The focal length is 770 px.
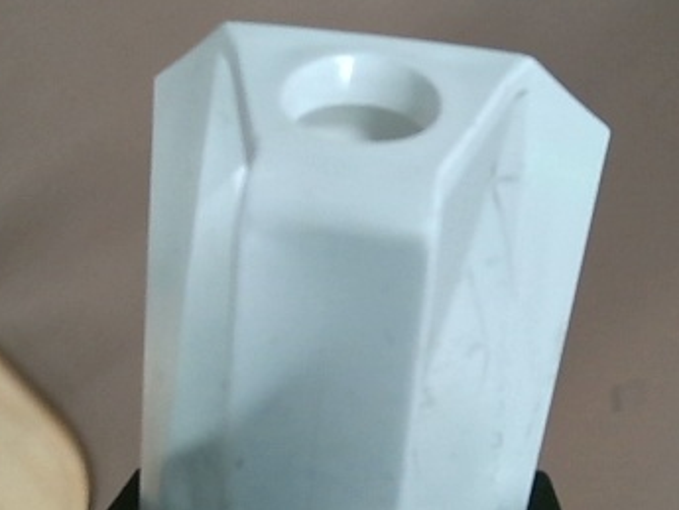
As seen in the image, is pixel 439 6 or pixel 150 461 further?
pixel 439 6

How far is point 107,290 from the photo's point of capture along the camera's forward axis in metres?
0.449

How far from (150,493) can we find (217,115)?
6.1 cm

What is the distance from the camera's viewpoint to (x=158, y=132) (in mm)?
112

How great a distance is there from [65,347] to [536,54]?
1.114 feet

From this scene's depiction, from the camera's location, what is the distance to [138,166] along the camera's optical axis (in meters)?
0.443

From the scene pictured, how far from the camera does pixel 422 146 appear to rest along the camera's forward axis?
91 millimetres

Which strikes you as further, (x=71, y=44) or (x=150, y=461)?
(x=71, y=44)

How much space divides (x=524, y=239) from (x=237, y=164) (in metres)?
0.040

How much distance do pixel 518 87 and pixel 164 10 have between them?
37.4cm

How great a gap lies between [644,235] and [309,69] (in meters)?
0.472

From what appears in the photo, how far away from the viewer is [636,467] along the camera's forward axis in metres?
0.548

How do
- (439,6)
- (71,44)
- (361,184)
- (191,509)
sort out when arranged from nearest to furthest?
(361,184), (191,509), (71,44), (439,6)

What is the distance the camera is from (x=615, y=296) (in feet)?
1.715

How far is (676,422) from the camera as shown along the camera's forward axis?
0.550 metres

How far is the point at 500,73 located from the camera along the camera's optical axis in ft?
0.326

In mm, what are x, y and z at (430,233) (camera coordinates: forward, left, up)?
(88, -11, 3)

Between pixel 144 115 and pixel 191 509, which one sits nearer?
pixel 191 509

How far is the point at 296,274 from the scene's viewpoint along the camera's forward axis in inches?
3.63

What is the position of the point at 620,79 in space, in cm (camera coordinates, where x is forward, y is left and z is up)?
(49.9, -18.9, 11.8)

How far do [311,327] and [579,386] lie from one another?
474mm

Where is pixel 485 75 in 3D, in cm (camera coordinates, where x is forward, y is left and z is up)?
(9.9, -1.9, 2.4)

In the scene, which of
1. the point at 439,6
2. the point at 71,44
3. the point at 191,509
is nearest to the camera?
the point at 191,509
